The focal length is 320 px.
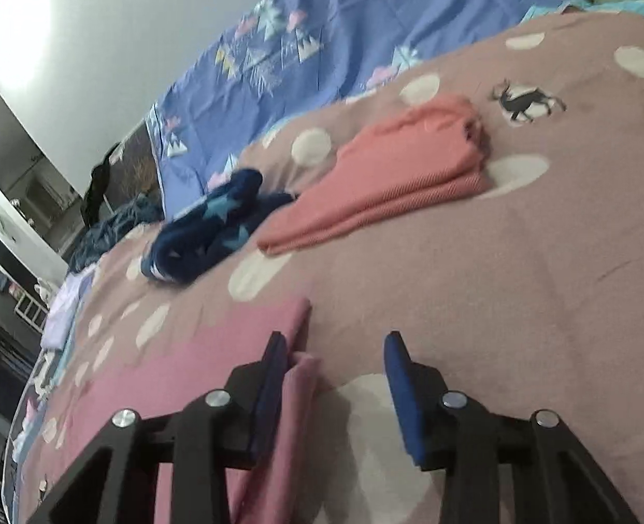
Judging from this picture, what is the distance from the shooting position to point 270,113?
86.2 cm

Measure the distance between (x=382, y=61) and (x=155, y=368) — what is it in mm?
817

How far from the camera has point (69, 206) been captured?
9.752ft

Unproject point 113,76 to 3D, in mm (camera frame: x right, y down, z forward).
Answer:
(-951, -823, 1025)

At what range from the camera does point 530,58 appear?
11.91 inches

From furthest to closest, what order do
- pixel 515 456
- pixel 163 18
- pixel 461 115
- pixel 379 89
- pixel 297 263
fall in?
pixel 163 18 → pixel 379 89 → pixel 461 115 → pixel 297 263 → pixel 515 456

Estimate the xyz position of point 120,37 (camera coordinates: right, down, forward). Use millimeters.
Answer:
(-865, -941, 892)

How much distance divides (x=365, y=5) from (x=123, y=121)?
117.4 centimetres

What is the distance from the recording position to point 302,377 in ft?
0.431

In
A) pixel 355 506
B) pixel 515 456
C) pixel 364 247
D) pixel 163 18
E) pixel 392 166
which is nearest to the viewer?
pixel 515 456

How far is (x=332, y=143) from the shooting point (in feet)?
1.585

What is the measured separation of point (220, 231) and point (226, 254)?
36 mm

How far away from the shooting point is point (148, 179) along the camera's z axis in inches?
44.40

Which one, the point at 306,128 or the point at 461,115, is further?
the point at 306,128

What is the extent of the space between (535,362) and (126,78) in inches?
61.30

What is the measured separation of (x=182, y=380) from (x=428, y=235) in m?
0.208

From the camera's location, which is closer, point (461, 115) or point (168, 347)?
point (168, 347)

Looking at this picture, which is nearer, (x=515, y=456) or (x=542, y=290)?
(x=515, y=456)

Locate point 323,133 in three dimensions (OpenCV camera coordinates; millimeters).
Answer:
(2, -211, 494)

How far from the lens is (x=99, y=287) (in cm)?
73.2

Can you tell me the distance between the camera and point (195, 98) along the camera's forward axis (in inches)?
36.92

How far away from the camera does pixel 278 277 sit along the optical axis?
236 mm

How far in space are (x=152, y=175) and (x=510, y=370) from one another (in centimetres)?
131.7
